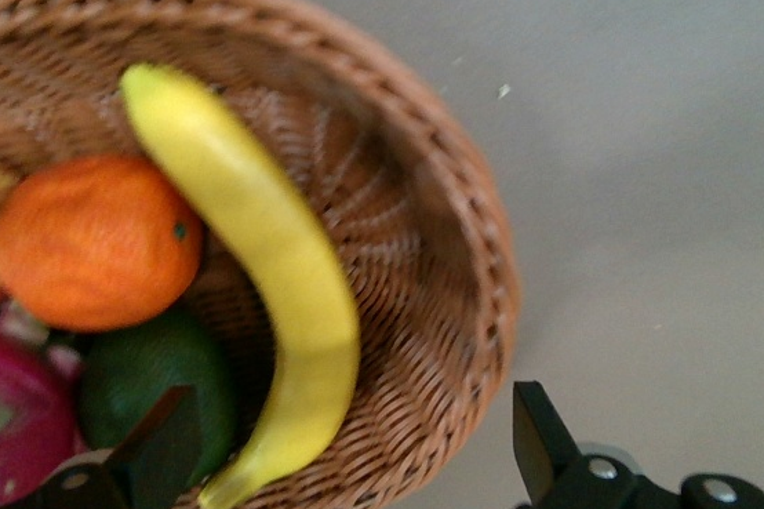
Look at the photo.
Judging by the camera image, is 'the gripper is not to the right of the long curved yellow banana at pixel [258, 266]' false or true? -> false
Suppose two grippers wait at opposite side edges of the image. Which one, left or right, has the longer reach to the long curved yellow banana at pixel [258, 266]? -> right
